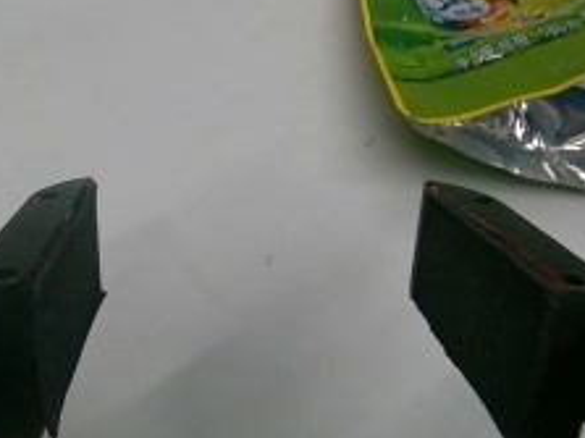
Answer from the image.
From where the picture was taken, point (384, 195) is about 16 centimeters away.
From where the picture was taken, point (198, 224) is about 15 centimeters away.
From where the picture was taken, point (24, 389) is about 7 centimeters away.
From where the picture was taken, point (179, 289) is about 14 centimeters away.
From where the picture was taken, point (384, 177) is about 17 centimeters away.
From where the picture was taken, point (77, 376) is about 12 centimeters away.
